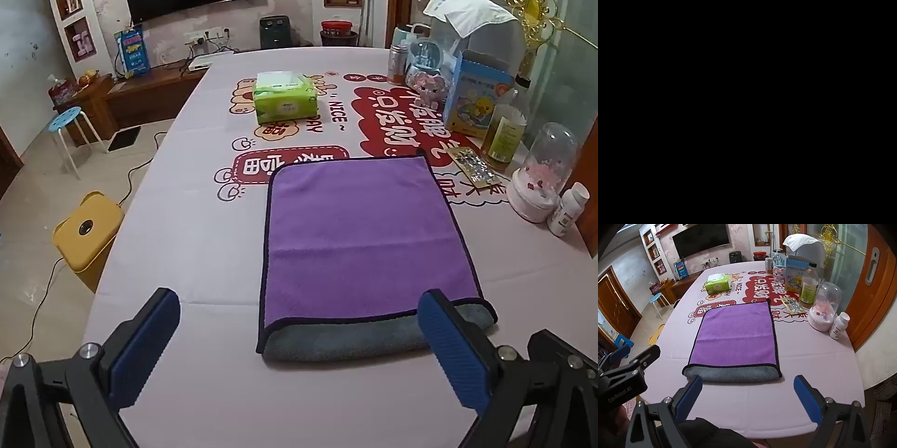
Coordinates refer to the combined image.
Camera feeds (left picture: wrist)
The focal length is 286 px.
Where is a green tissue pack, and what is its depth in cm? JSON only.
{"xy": [283, 95], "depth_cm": 56.4}
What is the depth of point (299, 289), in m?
0.351
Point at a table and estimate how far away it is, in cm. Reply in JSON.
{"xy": [205, 222], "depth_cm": 43.7}
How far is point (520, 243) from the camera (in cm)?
36.7
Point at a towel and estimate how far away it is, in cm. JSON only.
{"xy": [366, 236], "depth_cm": 39.8}
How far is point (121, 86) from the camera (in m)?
1.970
